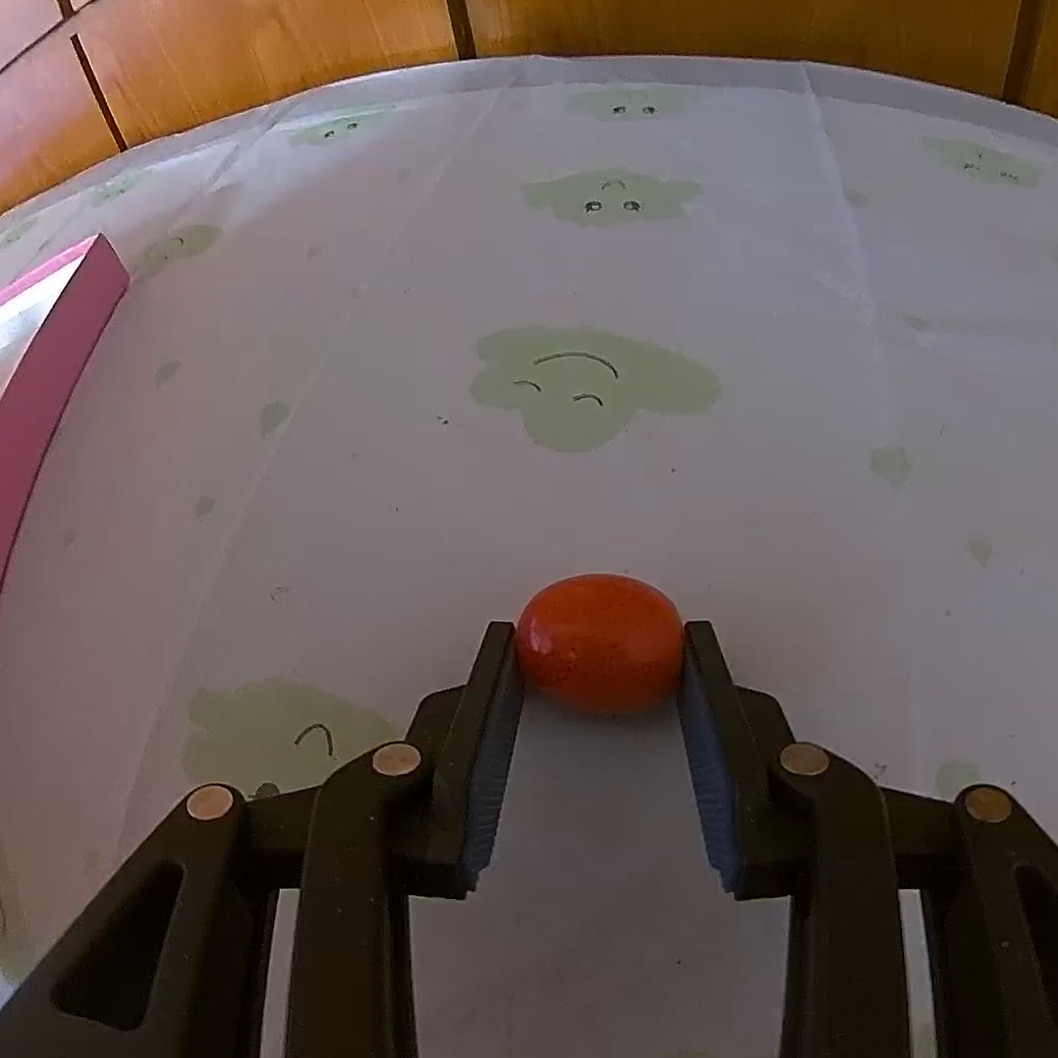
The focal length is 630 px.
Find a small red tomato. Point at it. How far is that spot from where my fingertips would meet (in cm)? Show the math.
Where the fingertips would meet: pixel (604, 646), depth ≈ 12.9 cm
Small red tomato: pixel (597, 643), depth ≈ 10.7 cm
Forward = object depth - fingertip depth = 10.7 - 12.9 = -2.2 cm
Right of the fingertips ≈ -0.1 cm
Down from the fingertips ≈ -0.7 cm
Straight-line distance = √(forward² + right² + down²) = √((-2.2)² + (-0.1)² + (-0.7)²) = 2.3 cm
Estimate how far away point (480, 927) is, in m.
0.10
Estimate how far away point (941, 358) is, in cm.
16.9
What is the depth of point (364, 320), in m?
0.20
